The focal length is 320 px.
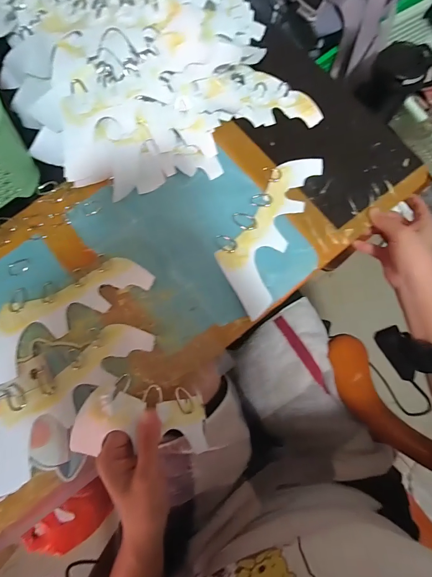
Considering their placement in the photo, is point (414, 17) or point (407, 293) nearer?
point (407, 293)

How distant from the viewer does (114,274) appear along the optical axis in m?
0.415

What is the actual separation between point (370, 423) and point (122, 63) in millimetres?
581

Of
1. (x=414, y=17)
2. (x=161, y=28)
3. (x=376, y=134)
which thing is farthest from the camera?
(x=414, y=17)

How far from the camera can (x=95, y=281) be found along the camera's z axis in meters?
0.416

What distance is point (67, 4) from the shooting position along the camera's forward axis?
1.344 feet

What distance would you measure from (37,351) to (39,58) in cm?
37.5

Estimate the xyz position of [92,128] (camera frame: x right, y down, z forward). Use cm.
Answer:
(-15.5, -20.2, 40.5)

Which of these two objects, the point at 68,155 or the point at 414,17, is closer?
the point at 68,155

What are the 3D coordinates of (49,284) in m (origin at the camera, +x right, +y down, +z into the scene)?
(-0.214, -0.005, 0.412)

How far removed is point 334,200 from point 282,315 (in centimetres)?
18.0

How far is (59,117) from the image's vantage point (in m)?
0.409

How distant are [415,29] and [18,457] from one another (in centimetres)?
106.0

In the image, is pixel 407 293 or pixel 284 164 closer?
pixel 407 293

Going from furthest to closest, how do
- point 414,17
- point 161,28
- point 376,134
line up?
point 414,17
point 376,134
point 161,28

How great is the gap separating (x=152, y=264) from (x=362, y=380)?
1.113ft

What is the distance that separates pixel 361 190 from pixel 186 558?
1.703ft

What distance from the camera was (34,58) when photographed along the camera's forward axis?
1.370 feet

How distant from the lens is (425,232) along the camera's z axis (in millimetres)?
392

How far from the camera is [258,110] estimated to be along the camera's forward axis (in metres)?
0.470

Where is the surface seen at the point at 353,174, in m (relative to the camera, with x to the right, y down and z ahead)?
(0.192, -0.160, 0.451)

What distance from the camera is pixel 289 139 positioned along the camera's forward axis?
1.521 feet

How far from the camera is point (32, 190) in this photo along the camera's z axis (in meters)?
0.445
